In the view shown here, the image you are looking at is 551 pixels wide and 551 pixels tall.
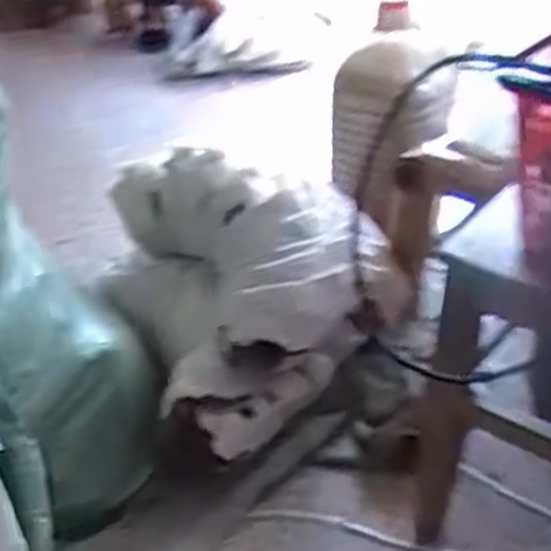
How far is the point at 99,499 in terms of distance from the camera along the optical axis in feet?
3.284

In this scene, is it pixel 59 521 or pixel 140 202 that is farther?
pixel 140 202

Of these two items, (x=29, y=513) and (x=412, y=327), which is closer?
(x=29, y=513)

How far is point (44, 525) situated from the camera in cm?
61.2

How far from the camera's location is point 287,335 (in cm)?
100.6

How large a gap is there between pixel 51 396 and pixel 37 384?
2.6 centimetres

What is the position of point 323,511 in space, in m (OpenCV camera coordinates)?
(0.060, 0.297, 1.052)

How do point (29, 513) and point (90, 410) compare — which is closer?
point (29, 513)

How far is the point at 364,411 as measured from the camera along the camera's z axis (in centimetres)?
115.3

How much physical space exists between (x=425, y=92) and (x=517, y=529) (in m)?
0.670

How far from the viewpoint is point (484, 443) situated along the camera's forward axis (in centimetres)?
103.1

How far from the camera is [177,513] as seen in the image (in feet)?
3.395

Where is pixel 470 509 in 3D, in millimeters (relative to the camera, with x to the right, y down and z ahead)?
(239, 287, 1037)

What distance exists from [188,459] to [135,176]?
397mm

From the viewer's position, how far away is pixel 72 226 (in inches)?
62.77

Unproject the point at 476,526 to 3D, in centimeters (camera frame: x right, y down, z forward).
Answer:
(24.6, 30.9, 103.7)

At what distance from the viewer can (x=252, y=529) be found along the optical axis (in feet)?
3.331

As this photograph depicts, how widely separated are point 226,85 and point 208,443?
1449 mm

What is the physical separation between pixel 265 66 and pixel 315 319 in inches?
55.71

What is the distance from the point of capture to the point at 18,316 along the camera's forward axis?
3.100 ft

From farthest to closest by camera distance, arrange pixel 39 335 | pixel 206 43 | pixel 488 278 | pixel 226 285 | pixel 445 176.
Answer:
pixel 206 43 > pixel 445 176 > pixel 226 285 > pixel 39 335 > pixel 488 278

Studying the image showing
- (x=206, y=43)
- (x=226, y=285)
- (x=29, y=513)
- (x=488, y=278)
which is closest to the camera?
(x=29, y=513)

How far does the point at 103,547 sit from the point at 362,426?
0.359 meters
